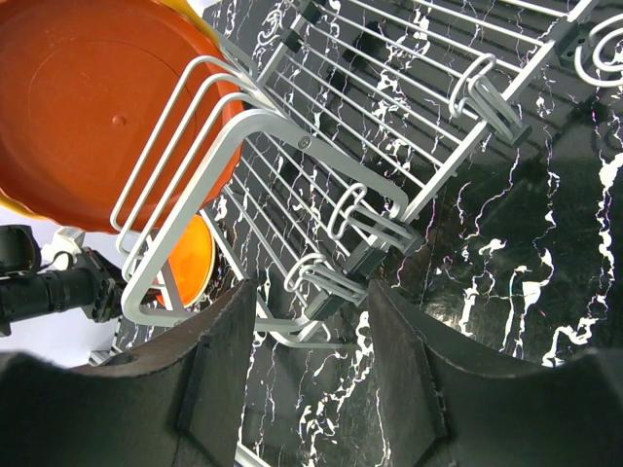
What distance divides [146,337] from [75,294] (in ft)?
0.59

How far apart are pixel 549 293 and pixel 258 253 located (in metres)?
0.35

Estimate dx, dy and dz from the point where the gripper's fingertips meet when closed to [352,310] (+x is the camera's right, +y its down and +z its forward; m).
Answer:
(0.042, 0.059, 0.259)

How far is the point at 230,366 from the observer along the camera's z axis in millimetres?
104

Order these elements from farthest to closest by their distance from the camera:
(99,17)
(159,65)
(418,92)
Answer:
(418,92), (159,65), (99,17)

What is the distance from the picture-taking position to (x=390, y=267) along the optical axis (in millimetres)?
390

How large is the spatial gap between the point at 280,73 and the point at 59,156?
376 millimetres

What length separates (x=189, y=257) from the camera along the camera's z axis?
1.961 feet

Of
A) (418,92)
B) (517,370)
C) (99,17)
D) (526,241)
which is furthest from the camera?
(418,92)

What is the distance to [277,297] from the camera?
48.1 centimetres

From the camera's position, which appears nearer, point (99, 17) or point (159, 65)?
point (99, 17)

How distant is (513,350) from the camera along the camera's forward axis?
0.30m

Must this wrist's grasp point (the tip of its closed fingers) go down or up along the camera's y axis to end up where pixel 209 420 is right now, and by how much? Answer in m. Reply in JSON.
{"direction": "down", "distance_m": 0.022}

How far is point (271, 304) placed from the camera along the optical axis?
48.6cm

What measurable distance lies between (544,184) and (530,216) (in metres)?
0.03

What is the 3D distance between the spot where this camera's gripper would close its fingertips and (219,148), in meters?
0.09

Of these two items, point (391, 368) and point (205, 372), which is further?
point (391, 368)

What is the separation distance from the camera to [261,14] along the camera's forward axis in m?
0.64

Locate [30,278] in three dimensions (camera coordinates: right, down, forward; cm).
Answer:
(-36.5, 5.3, 48.3)

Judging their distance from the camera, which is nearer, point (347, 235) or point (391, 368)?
point (391, 368)

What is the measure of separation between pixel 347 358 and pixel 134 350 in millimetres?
345

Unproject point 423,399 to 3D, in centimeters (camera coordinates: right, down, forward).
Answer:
(2.2, 3.2, 7.6)

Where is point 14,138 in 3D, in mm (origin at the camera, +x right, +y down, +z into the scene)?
(-197, -65, 246)

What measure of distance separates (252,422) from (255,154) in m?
0.37

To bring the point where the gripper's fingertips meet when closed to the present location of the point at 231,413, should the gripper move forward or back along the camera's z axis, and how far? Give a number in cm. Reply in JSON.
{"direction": "back", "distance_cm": 4.3}

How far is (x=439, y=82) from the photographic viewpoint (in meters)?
0.40

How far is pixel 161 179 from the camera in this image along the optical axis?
0.932 ft
